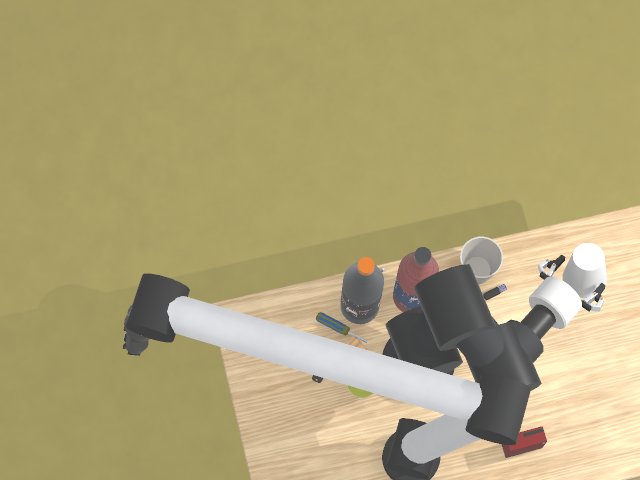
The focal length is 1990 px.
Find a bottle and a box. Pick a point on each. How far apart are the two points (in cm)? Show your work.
Bottle: pixel (361, 291), depth ≈ 364.1 cm
Box: pixel (526, 442), depth ≈ 370.8 cm
Difference in the image plane ≈ 41.9 cm
Depth difference = 370.8 − 364.1 = 6.7 cm
Total distance = √(difference in the image plane² + depth difference²) = √(41.9² + 6.7²) = 42.4 cm
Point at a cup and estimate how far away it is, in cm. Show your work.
Pixel: (585, 269)
Edges: (571, 285), (603, 253)
Apparent span = √((603 − 571)² + (285 − 253)²) = 45 px
Actual span ≈ 8.5 cm
Distance = focal length × actual span ÷ apparent span = 1990 × 8.5 ÷ 45 = 375.9 cm
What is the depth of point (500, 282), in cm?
387.0
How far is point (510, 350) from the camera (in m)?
3.44
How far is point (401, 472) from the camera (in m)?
3.68
